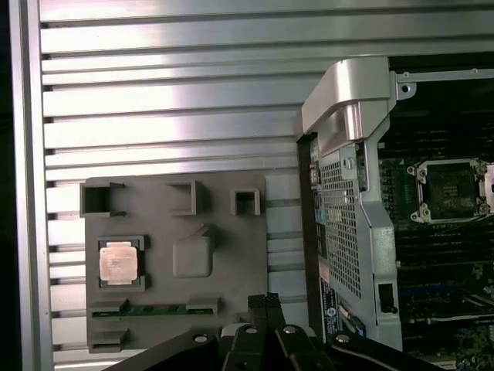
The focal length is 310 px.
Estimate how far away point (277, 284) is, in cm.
37.6
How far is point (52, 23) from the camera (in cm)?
38.3
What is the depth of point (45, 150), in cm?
37.6
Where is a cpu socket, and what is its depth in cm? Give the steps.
Position in the image: (450, 185)
Edge pixels: (417, 193), (484, 188)
Span in pixels = √((484 − 417)² + (193 − 188)²) = 67 px
Real span ≈ 8.1 cm
Distance from the camera = focal length × real span ÷ span in pixels = 310 × 8.1 ÷ 67 = 37.5 cm
